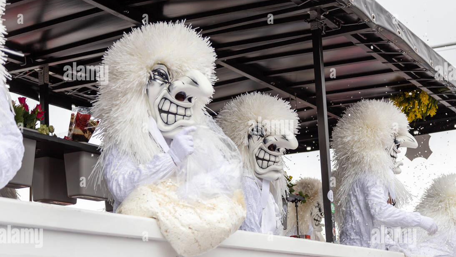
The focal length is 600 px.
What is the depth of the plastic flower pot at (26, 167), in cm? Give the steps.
Edge pixels: (35, 140), (17, 188)
Real span ≈ 35.3 cm
Span in pixels = sqrt((35 - 17)^2 + (188 - 140)^2) = 51 px
Distance = focal length * real span / span in pixels = 600 * 35.3 / 51 = 415.3 cm
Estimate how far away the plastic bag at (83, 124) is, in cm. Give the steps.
Edge pixels: (83, 107), (83, 142)
Real span ≈ 28.2 cm
Span in pixels = 142 - 107 = 35 px
Distance = focal length * real span / span in pixels = 600 * 28.2 / 35 = 483.4 cm
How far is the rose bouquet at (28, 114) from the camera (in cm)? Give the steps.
Edge pixels: (25, 97), (25, 127)
Real span ≈ 21.4 cm
Span in pixels = 127 - 97 = 30 px
Distance = focal length * real span / span in pixels = 600 * 21.4 / 30 = 428.0 cm
